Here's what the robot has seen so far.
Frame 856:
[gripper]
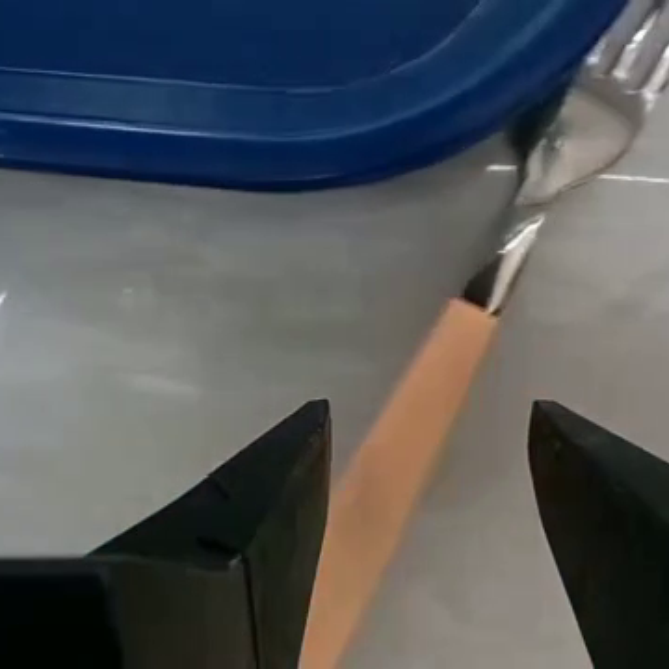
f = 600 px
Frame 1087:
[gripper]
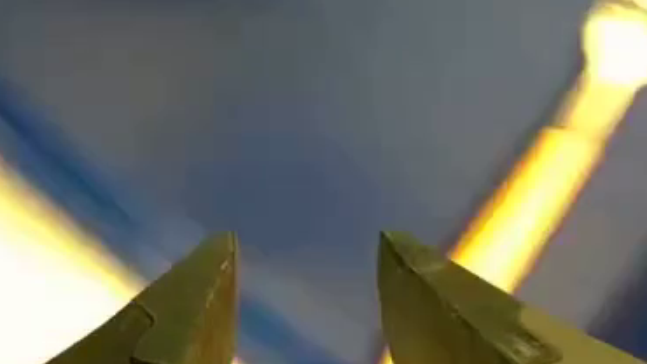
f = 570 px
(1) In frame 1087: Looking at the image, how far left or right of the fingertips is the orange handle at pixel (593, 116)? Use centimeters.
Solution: 10.8 centimetres right.
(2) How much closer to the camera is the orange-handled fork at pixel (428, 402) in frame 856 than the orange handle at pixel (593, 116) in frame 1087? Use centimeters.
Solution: 8.1 centimetres.
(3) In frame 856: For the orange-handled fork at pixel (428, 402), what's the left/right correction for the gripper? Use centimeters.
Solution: 0.2 centimetres left.
